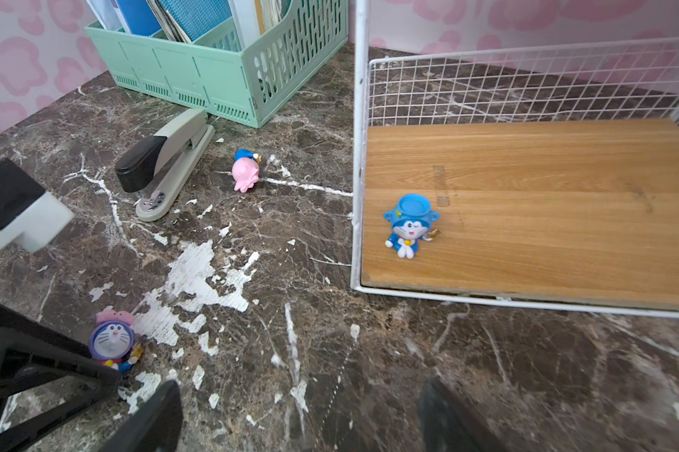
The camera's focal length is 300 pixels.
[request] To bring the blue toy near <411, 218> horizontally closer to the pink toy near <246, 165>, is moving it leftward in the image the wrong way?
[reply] no
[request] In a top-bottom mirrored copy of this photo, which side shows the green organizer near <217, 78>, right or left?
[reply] left
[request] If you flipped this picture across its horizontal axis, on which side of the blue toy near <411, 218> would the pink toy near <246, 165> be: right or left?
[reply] left
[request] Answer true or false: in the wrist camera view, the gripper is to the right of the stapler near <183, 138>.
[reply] true
